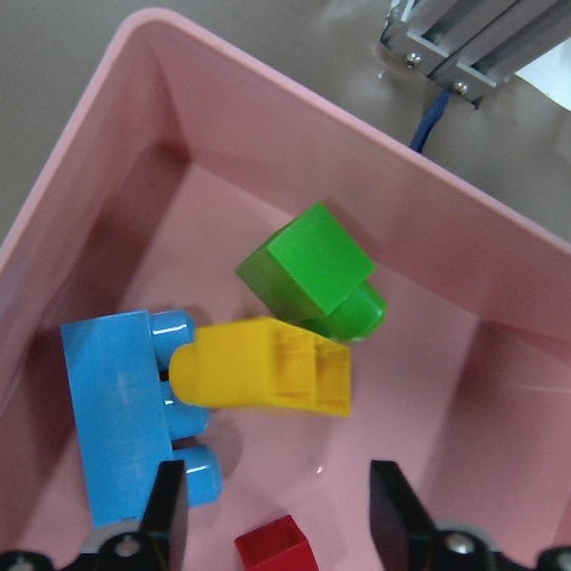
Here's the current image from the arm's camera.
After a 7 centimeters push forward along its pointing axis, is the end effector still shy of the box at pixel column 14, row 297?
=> no
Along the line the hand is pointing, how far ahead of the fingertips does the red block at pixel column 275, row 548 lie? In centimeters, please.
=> 9 centimeters
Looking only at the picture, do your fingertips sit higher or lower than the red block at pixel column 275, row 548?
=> higher
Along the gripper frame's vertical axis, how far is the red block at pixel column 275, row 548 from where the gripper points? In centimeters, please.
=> 7 centimeters down
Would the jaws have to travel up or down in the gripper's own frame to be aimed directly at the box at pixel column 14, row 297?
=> up
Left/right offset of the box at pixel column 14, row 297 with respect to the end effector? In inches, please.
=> 4 inches to the left
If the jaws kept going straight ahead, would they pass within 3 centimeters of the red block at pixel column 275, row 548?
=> no
